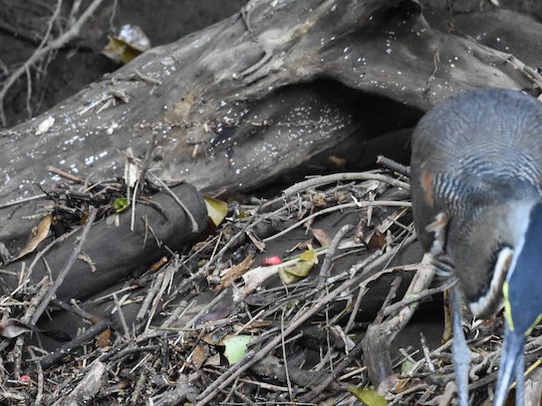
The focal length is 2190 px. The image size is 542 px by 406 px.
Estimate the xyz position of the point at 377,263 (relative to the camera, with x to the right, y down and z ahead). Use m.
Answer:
(0.50, 0.28, 10.23)

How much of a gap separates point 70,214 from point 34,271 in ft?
1.51

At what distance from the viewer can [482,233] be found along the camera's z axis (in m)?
7.12

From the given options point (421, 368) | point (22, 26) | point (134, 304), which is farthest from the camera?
point (22, 26)

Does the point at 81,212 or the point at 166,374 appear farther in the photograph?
the point at 81,212

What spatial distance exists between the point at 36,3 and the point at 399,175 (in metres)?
4.76

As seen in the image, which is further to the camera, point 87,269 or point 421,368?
point 87,269

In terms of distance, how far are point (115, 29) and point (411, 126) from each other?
3.38 m

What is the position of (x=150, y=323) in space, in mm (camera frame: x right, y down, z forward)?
(-589, 595, 10782)

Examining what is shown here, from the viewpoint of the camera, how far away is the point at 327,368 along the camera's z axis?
978cm

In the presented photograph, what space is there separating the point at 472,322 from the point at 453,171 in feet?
5.80

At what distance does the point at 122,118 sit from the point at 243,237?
1060 mm

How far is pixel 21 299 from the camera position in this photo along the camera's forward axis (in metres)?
11.2

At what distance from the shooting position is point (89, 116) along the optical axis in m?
12.2

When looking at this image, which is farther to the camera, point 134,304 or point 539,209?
point 134,304

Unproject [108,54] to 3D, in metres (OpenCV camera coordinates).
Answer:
(-1.10, -1.00, 14.89)

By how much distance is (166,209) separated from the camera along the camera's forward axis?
37.9ft

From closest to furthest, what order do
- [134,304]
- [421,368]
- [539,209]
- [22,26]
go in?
1. [539,209]
2. [421,368]
3. [134,304]
4. [22,26]

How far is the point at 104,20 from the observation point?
15690 millimetres

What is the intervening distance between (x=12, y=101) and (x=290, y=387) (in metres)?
6.40

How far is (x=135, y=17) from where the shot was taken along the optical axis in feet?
50.9

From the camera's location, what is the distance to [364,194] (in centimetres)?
1166

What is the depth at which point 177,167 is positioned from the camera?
39.3 ft
